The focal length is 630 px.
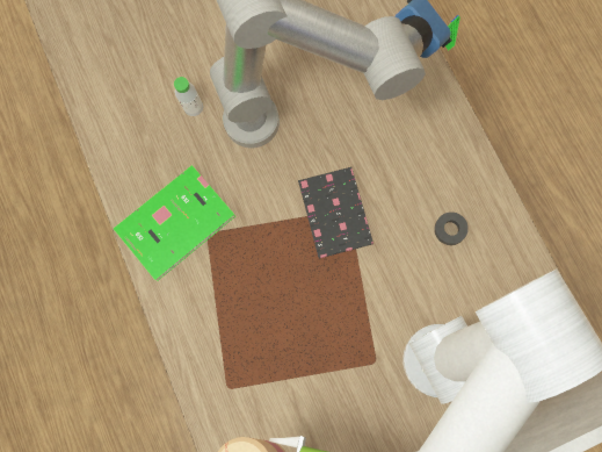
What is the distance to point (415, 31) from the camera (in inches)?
41.69

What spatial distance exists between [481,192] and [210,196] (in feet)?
1.89

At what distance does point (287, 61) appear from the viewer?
4.685ft

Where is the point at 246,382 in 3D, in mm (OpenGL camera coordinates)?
(-109, -313, -1272)

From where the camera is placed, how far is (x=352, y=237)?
131.6cm

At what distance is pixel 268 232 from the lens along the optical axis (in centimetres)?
134.0

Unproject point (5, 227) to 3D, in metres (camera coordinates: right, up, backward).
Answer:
(-1.012, -0.004, -2.220)

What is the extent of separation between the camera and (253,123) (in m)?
1.32

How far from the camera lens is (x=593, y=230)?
2108mm

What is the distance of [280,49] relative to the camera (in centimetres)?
143.5

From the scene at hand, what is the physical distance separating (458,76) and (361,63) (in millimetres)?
1364

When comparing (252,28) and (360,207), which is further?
(360,207)

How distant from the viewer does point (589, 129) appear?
86.21 inches

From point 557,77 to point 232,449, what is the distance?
1910 mm

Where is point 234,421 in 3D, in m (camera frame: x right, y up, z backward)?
(-0.130, -0.384, -1.256)

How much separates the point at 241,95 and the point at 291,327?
46.8 centimetres

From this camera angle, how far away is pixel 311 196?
1340mm

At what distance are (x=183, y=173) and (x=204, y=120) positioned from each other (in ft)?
0.44

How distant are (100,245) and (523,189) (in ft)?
4.79
